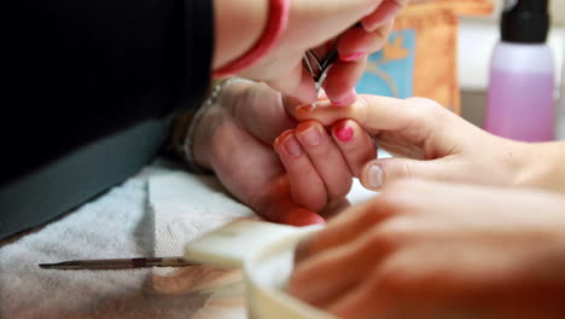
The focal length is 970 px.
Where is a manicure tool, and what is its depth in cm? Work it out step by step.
Position in the image: (319, 65)
Opposite edges: (316, 91), (333, 48)
Size in pixels = √((333 - 316)² + (91 - 48)²) = 46 px
Actual size ≈ 2.5 cm
Distance = focal length × actual size / size in pixels = 970 × 2.5 / 46 = 52.7 cm
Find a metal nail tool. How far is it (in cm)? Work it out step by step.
Position in the image: (118, 264)
Opposite edges: (39, 265), (196, 264)
Size in pixels = √((196 - 39)² + (265 - 264)²) = 157 px
Actual size ≈ 7.9 cm
Distance = focal length × actual size / size in pixels = 970 × 7.9 / 157 = 48.8 cm
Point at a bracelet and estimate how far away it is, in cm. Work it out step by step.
Position in the image: (194, 123)
Opposite edges: (188, 168), (223, 80)
Size in pixels = √((223 - 188)² + (168 - 80)²) = 95 px
Actual size ≈ 6.5 cm
Distance = focal length × actual size / size in pixels = 970 × 6.5 / 95 = 66.4 cm
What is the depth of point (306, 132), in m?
0.557
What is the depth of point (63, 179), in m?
0.561
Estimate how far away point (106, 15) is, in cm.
39.2
